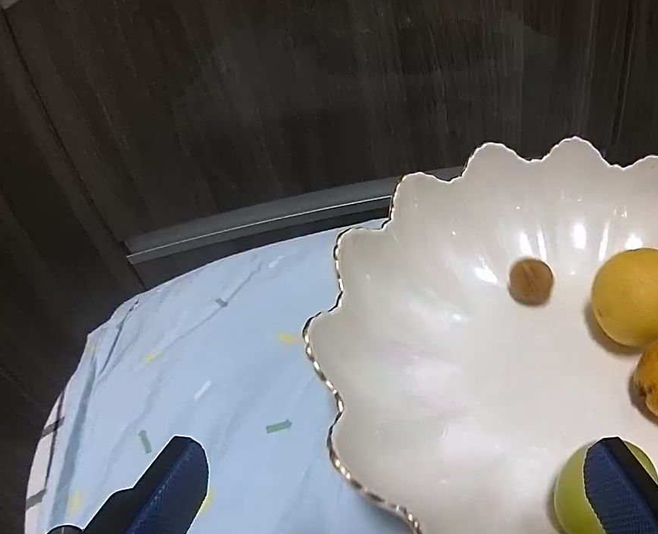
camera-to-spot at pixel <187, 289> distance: 35.3 centimeters
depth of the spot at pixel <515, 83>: 41.1 centimeters
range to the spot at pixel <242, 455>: 24.5 centimeters
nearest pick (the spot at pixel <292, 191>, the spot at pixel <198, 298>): The spot at pixel <198, 298>
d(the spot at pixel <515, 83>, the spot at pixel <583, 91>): 7.9 centimeters
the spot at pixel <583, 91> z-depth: 41.1 centimeters
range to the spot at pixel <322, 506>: 21.6 centimeters
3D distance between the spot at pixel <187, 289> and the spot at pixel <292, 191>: 18.5 centimeters
